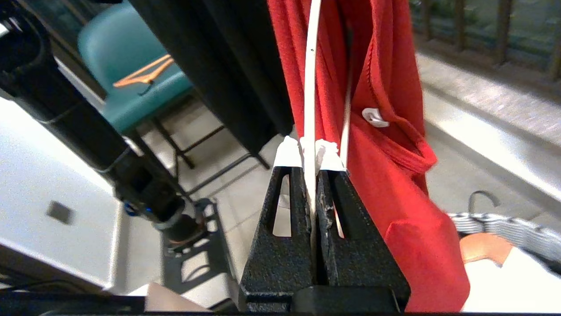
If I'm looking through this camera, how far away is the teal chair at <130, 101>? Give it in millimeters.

around 1013 mm

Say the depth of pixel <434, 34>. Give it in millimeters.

around 932 mm

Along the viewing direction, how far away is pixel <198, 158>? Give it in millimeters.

around 1703 mm

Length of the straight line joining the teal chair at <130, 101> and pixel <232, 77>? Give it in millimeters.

around 623 mm

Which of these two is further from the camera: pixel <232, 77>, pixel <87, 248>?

pixel <87, 248>

